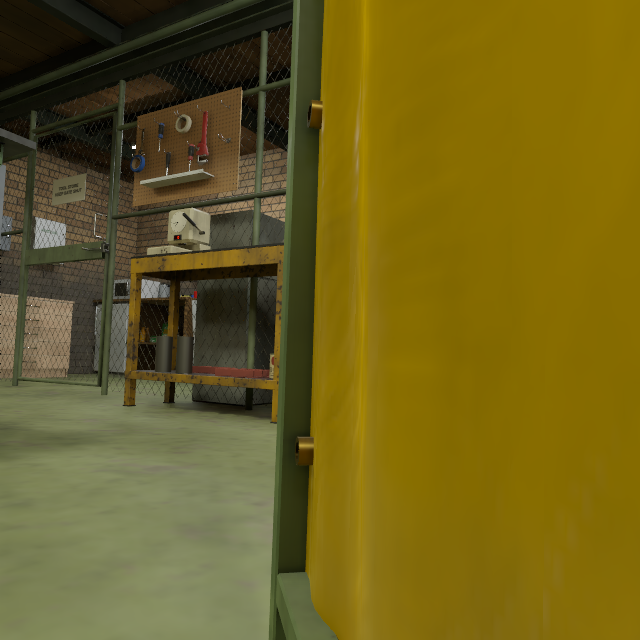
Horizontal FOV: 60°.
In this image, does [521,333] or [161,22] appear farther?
[161,22]

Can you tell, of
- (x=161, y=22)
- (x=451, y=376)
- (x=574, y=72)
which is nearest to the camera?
(x=574, y=72)

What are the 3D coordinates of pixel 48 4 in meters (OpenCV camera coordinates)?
(-1.696, -1.970, 3.446)

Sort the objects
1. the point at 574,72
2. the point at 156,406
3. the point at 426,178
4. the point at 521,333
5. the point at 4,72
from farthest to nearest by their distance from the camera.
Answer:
the point at 4,72 > the point at 156,406 > the point at 426,178 > the point at 521,333 > the point at 574,72

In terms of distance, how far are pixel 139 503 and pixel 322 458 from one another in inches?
36.07

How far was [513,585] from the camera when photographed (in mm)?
162

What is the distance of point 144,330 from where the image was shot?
6.426m

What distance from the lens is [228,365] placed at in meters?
3.386

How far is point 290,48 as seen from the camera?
164.15 inches

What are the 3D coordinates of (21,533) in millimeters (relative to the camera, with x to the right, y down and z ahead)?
(-515, 369, 953)

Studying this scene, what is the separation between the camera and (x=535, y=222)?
0.524ft

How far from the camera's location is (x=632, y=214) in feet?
0.398

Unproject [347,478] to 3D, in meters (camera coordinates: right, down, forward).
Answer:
(0.017, 0.099, 0.343)

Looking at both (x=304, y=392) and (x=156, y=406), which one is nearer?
(x=304, y=392)

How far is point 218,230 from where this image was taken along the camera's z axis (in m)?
3.509

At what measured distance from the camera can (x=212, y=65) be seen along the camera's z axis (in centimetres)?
444.5

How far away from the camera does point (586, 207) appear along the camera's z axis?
0.138m

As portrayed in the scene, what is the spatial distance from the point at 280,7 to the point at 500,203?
3.447 metres

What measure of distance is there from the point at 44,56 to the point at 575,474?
17.288 feet

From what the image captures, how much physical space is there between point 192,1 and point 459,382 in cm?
409.6

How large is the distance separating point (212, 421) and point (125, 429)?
0.449 metres

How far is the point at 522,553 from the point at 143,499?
1.171 metres

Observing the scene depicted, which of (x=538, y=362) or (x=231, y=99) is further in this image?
(x=231, y=99)
